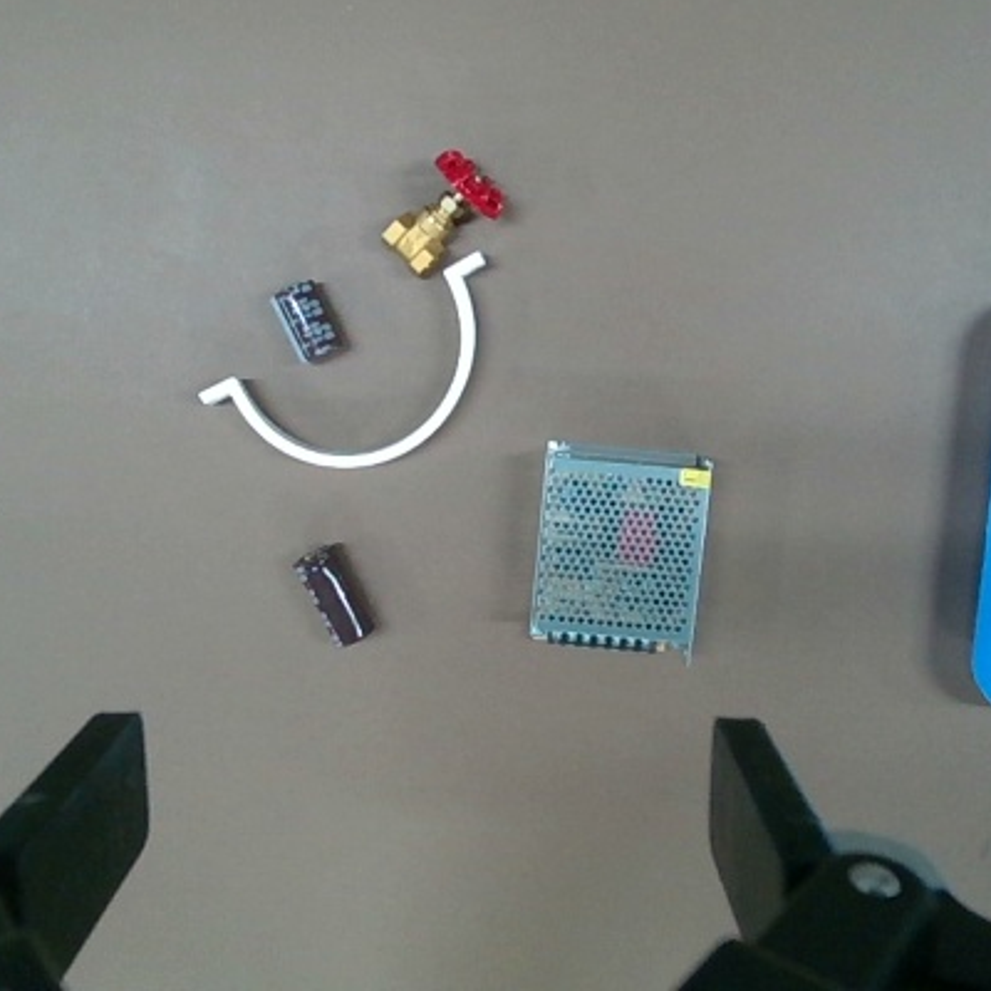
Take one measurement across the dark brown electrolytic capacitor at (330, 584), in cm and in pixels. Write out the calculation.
Physical size ~ 6.3 cm
Endpoints: (313, 550), (358, 639)
Size in pixels = sqrt((358 - 313)**2 + (639 - 550)**2) = 100 px
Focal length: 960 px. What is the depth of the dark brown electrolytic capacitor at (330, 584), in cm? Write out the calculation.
Distance from the camera = focal length * physical size / size in pixels = 960 * 6.3 / 100 = 60.5 cm
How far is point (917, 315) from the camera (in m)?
0.615
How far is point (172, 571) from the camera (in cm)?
63.6
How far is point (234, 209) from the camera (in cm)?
61.7
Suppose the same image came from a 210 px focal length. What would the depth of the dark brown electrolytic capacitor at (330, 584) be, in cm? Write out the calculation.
Distance from the camera = focal length * physical size / size in pixels = 210 * 6.3 / 100 = 13.2 cm
